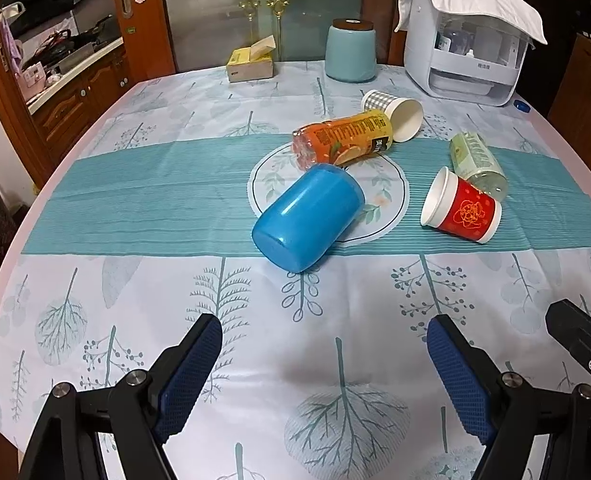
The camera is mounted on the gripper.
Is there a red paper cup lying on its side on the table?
Yes, a red paper cup is lying on its side on the table.
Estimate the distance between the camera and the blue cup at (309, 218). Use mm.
256 millimetres.
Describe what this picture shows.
Black gripper jaws reach over a table with a plant-patterned cloth, where cups and bottles lie on their sides near a yellow box, a teal canister and a white appliance.
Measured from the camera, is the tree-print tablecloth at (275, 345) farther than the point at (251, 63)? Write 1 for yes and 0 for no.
0
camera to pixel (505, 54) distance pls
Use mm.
413 millimetres.
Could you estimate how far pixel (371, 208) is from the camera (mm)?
330 millimetres.
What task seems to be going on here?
Probably picking up or tidying cups and bottles.
